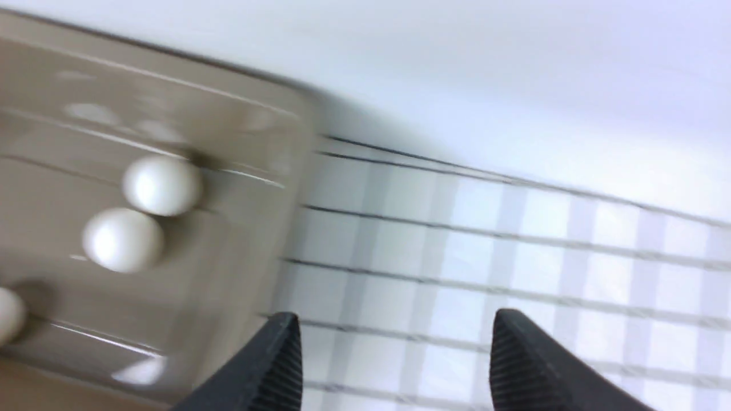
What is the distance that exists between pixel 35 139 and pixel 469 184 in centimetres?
30.7

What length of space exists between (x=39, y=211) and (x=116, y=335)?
103mm

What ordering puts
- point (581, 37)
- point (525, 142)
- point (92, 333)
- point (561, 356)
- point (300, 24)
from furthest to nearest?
1. point (92, 333)
2. point (525, 142)
3. point (300, 24)
4. point (581, 37)
5. point (561, 356)

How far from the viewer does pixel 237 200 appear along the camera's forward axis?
35.6cm

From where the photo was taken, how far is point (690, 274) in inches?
13.48

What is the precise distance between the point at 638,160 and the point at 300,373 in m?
0.24

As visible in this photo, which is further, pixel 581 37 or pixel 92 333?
pixel 92 333

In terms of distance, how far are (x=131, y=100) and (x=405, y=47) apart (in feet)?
0.59

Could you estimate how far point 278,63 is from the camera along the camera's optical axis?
10.50 inches

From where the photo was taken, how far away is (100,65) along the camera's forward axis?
275mm

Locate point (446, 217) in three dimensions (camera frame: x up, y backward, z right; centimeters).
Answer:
(-0.2, -35.2, 4.8)

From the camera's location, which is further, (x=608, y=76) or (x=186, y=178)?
(x=186, y=178)

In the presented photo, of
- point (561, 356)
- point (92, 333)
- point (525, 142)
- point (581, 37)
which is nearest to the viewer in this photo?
point (561, 356)

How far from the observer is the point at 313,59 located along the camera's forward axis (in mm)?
253

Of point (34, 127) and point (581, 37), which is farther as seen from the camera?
point (34, 127)

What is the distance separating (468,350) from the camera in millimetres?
336

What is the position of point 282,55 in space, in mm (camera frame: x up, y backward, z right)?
(79, -257, -46)

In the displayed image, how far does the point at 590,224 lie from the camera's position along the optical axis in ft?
1.15

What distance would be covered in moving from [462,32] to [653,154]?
0.14 metres

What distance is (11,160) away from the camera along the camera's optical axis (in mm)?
364

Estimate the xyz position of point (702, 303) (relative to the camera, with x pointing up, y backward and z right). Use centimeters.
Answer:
(-5.8, -33.9, 21.2)

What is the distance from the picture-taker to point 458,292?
34.3cm

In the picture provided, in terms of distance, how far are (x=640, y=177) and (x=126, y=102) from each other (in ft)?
1.01
